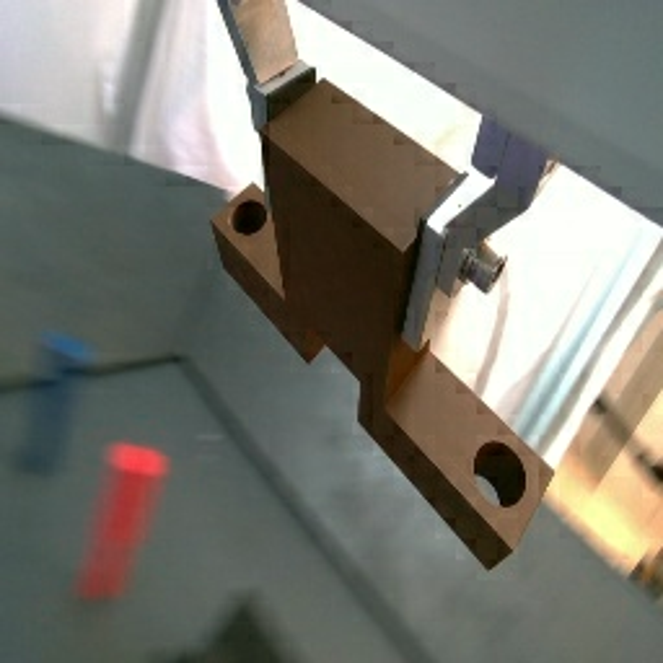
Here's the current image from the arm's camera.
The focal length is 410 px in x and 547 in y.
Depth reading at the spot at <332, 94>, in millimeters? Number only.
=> 163
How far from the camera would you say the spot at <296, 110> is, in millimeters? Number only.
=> 161
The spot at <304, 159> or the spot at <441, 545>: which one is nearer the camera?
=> spot at <304, 159>
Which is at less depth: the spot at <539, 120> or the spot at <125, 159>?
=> spot at <539, 120>
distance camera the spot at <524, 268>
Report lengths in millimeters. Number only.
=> 535
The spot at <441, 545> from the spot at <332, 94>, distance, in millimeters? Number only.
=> 408
